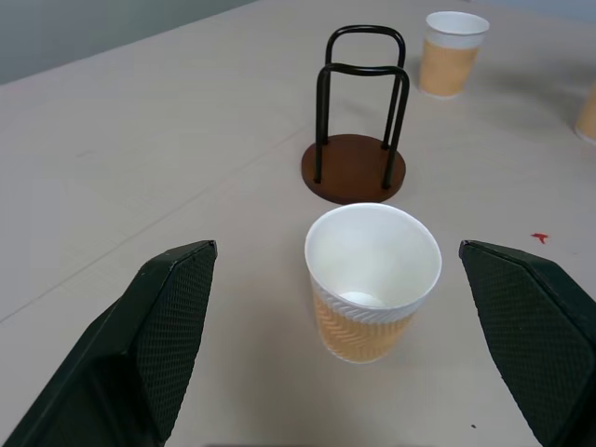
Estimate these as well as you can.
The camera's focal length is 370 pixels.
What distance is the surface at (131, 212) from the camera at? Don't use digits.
thirty-five centimetres
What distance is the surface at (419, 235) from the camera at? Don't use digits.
twenty-two centimetres
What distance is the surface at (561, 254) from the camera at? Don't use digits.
twenty-nine centimetres
